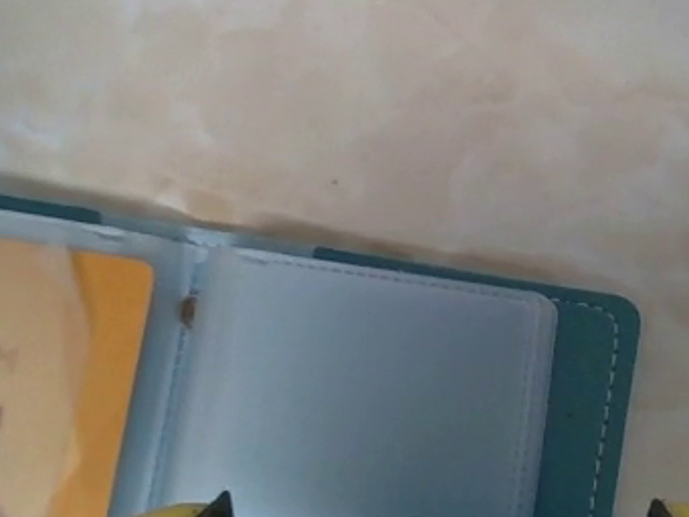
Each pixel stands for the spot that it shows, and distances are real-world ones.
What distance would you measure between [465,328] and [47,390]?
2.90 inches

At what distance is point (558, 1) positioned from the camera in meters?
0.145

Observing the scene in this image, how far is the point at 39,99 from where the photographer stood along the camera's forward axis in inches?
6.51

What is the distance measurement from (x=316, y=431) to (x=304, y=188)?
45 millimetres

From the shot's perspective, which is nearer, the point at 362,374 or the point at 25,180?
the point at 362,374

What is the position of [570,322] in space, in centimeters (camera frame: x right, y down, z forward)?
(4.0, 1.1, 13.6)

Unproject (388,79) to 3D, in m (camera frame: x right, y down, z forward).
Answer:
(0.009, -0.034, 0.150)

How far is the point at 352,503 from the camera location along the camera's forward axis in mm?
134

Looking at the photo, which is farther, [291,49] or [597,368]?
[291,49]

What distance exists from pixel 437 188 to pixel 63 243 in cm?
6.9

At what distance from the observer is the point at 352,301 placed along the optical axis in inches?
5.60

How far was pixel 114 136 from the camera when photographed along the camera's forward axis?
0.161 m

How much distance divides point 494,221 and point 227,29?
0.065 m

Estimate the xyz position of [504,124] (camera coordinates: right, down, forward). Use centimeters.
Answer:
(3.0, -2.5, 14.4)

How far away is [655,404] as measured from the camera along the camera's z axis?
0.133m

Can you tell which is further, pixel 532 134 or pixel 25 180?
pixel 25 180

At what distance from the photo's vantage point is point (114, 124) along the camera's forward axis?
0.161m

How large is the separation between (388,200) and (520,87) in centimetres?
3.2

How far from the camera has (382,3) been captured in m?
0.152

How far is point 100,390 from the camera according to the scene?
0.143m
